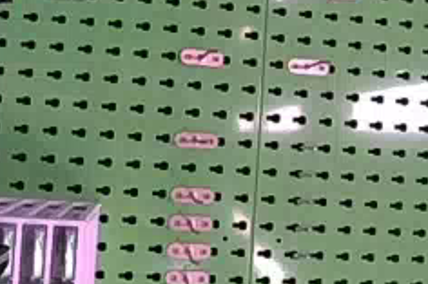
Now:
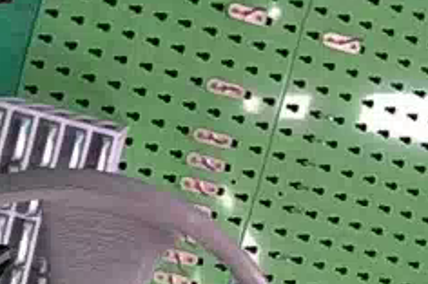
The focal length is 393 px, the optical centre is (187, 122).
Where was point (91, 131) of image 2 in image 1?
[52, 226]
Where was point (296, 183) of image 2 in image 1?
[294, 224]
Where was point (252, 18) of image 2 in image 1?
[209, 61]
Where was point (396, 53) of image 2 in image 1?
[368, 65]
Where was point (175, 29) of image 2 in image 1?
[129, 89]
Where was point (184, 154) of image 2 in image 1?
[166, 220]
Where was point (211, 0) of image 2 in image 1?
[161, 51]
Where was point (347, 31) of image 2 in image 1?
[311, 53]
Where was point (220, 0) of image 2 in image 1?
[171, 49]
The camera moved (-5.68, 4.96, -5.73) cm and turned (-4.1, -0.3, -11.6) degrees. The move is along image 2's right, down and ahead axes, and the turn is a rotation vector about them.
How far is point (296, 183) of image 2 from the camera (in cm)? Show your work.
In image 1: (294, 224)
Lens distortion: small
Without the rotation = (294, 224) rotated by (4.1, 0.3, 11.6) degrees = (275, 214)
Disparity in y = 214 − 183 = 31 px
Pixels from centre = 214 − 122 = 92 px
Depth = (focal length × move down − pixels from centre × move ahead) / disparity = (393 × 4.96 − 92 × (-5.73)) / 31 = (1949.28 − (-527.16)) / 31 = 2476.44 / 31 = 79.9 cm
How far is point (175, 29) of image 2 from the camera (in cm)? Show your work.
In image 1: (129, 89)
Lens distortion: small
Without the rotation = (129, 89) rotated by (4.1, 0.3, 11.6) degrees = (141, 50)
Disparity in x = 141 − 175 = -34 px
Pixels from centre = 141 − 187 = -46 px
Depth = (focal length × move right − pixels from centre × move ahead) / disparity = (393 × (-5.68) − (-46) × (-5.73)) / (-34) = (-2232.24 − 263.58) / (-34) = -2495.82 / (-34) = 73.4 cm
